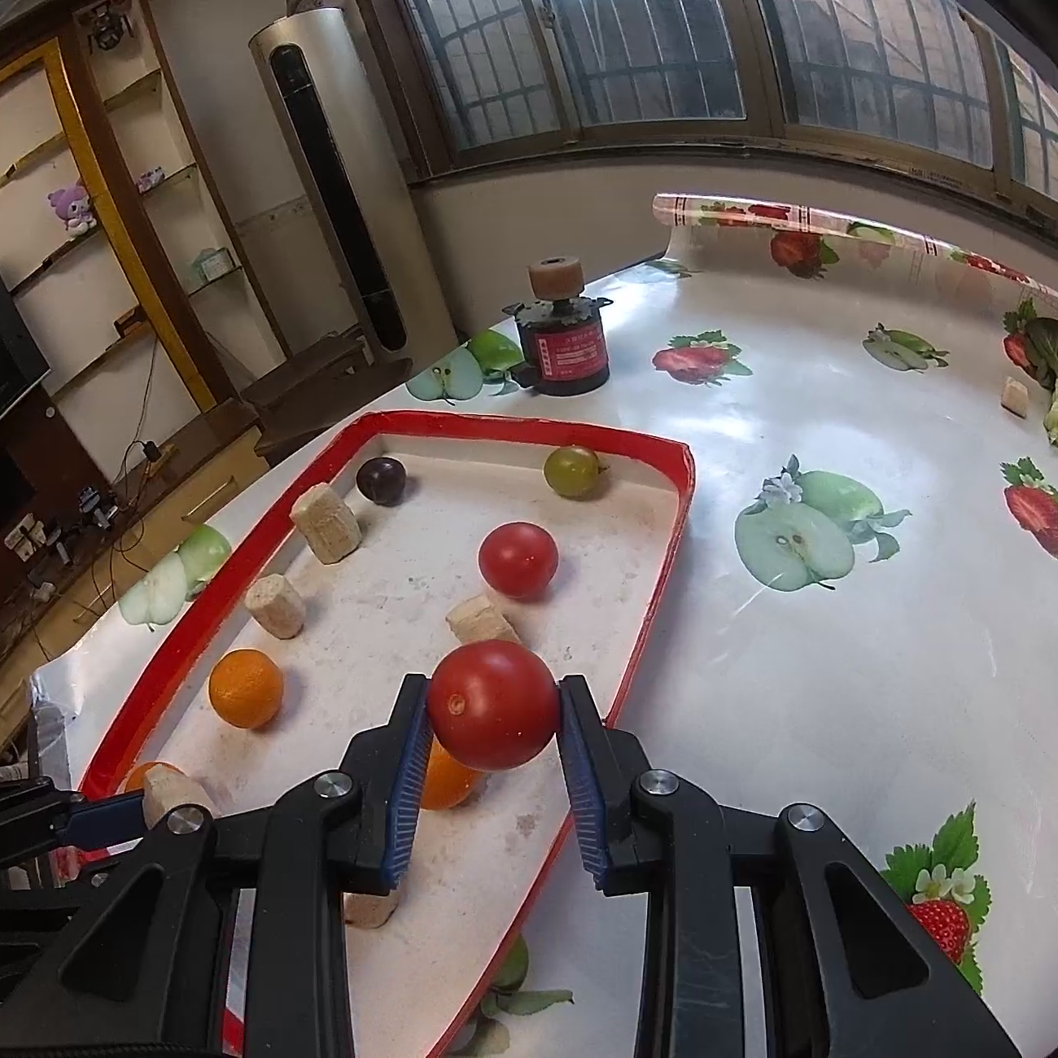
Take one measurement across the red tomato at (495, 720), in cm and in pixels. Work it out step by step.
True size: about 2.9 cm
Edges: (481, 641), (504, 768)
Size in the image = sqrt((504 - 481)^2 + (768 - 641)^2) = 129 px
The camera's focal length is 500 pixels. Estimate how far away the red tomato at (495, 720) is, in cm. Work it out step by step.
Distance from the camera = focal length * true size / size in the image = 500 * 2.9 / 129 = 11.2 cm
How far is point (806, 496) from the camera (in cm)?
21.6
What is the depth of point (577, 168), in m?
1.16
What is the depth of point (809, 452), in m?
0.23
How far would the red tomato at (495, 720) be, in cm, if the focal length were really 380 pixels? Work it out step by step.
Distance from the camera = focal length * true size / size in the image = 380 * 2.9 / 129 = 8.5 cm
